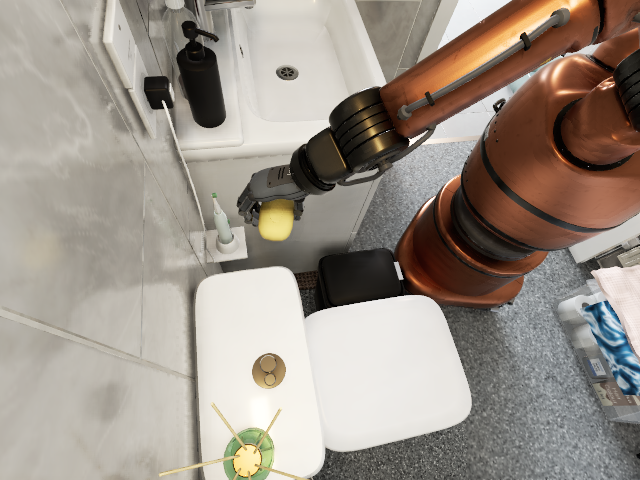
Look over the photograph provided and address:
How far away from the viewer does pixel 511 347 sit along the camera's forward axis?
145.9cm

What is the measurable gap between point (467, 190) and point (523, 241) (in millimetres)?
196

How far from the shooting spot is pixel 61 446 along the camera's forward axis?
0.204 metres

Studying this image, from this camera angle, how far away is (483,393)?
136.5 centimetres

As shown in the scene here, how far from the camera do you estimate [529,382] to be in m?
1.403

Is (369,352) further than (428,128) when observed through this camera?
Yes

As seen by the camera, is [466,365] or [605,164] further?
[466,365]

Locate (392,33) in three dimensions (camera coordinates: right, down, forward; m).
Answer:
(0.258, -0.736, 1.231)

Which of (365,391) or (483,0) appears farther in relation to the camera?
(483,0)

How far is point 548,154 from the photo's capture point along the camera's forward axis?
2.277ft

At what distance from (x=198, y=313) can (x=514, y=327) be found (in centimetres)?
141.0

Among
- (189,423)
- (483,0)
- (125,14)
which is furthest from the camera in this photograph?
(483,0)

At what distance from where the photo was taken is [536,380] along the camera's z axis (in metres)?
1.410

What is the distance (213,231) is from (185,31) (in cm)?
48.4

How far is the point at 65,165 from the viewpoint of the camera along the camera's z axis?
0.250 meters

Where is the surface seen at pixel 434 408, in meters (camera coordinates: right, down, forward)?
(0.300, 0.442, 0.906)

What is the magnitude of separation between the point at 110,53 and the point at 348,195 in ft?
2.048

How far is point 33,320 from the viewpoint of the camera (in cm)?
19.6

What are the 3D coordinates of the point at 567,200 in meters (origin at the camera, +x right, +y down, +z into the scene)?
(0.531, -0.085, 0.741)

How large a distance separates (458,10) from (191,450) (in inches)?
121.65

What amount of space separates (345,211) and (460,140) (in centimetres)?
130.5

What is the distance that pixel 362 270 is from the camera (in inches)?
44.87

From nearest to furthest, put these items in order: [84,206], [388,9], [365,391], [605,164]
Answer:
1. [84,206]
2. [605,164]
3. [365,391]
4. [388,9]
